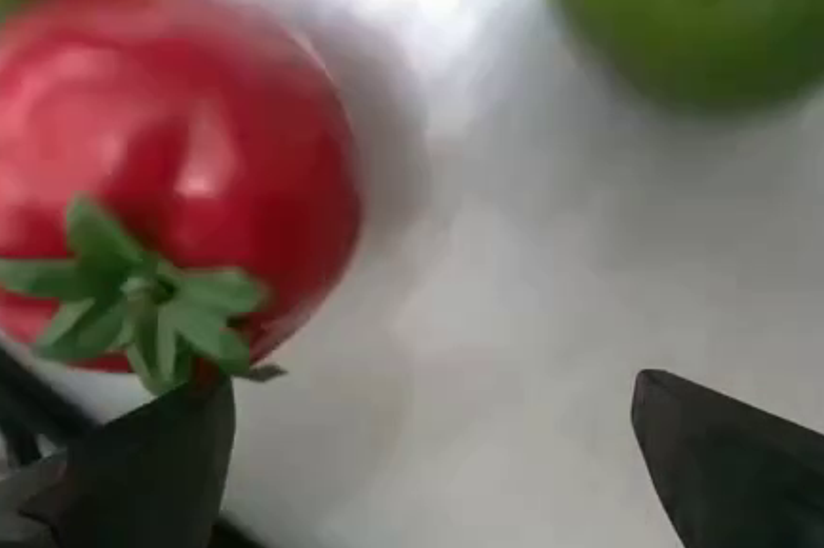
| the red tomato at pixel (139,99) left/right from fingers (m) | 0.04 left |
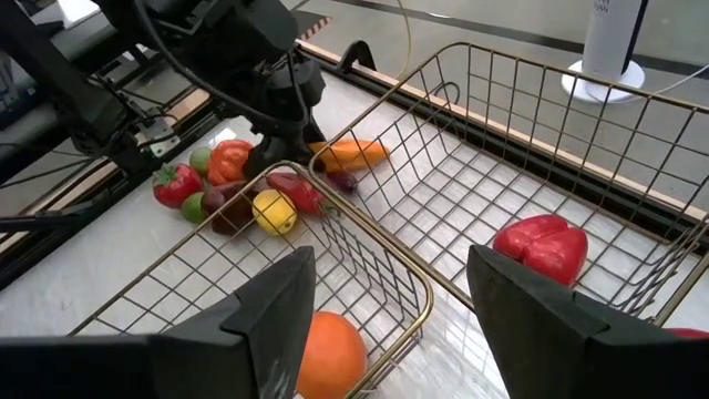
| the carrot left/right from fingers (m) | 0.03 left |
